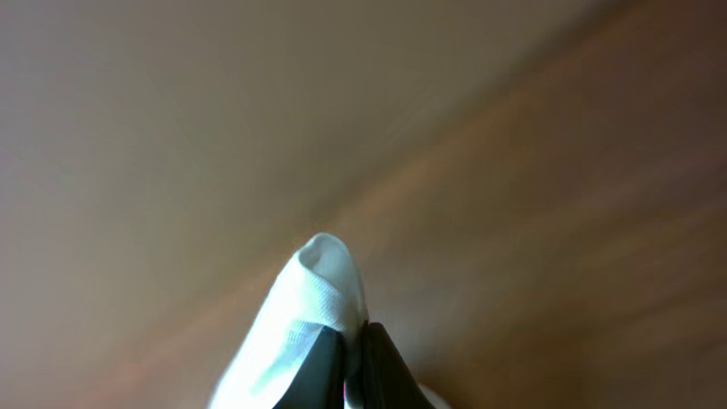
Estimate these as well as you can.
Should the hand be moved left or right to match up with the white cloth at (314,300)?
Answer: left
